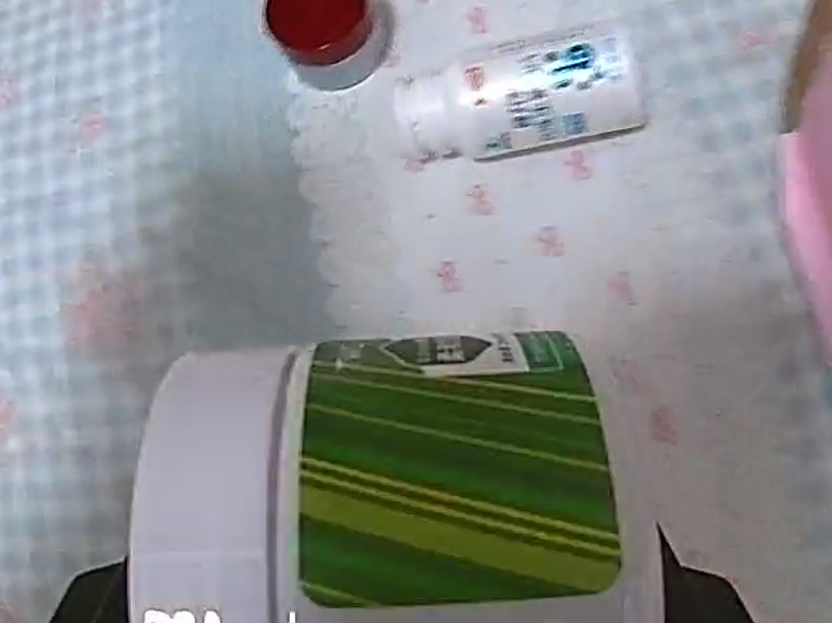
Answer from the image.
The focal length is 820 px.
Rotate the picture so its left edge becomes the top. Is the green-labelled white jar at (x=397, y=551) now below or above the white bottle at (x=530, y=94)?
above
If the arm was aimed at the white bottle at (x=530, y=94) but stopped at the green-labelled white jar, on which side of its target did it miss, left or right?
left
